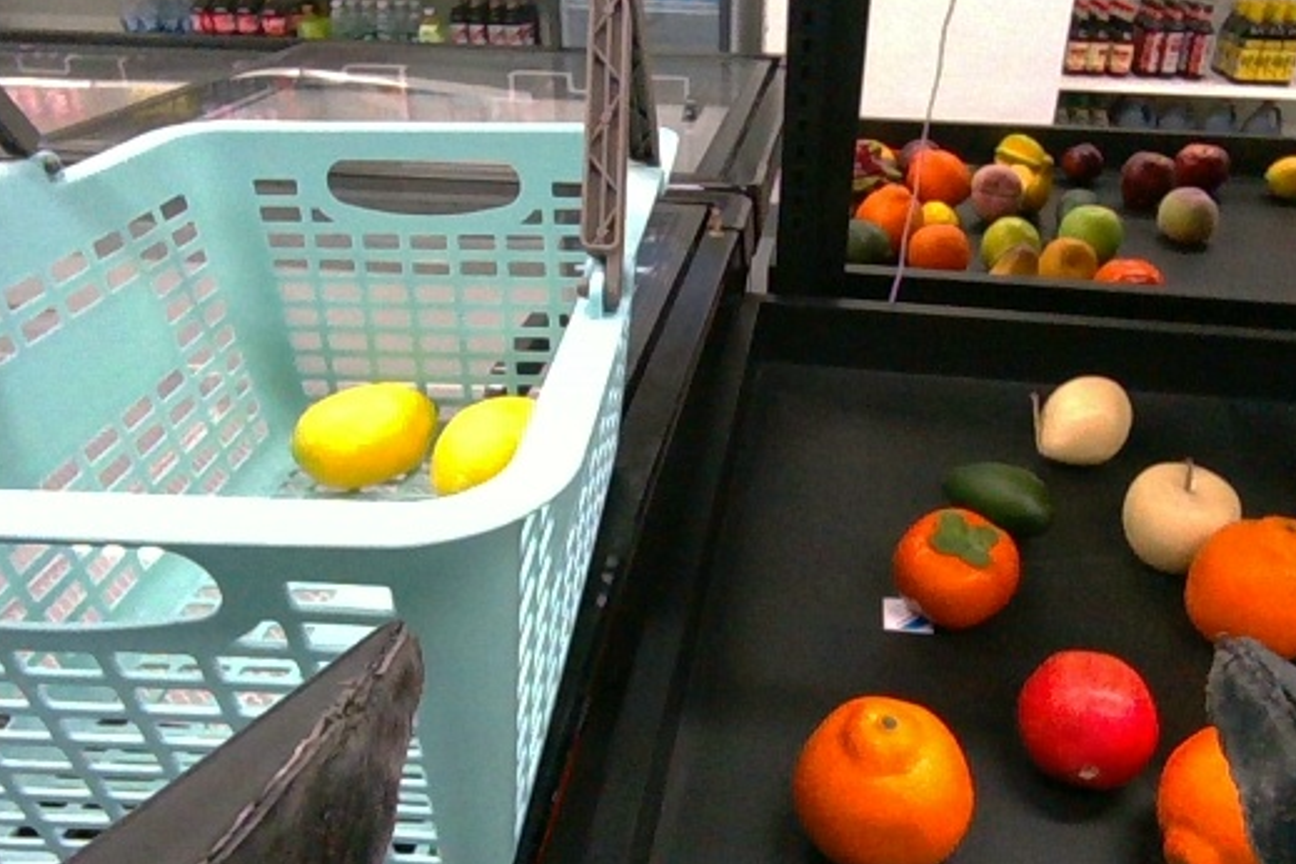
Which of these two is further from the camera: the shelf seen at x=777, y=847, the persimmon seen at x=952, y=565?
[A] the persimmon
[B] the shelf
A
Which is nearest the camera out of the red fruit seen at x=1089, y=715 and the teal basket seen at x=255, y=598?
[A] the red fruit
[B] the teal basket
B
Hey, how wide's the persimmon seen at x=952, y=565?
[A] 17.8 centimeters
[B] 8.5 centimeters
B
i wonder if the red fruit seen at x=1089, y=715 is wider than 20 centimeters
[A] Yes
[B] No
B
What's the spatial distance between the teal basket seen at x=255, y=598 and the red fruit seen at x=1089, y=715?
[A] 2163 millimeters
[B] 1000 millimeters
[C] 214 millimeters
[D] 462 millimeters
D
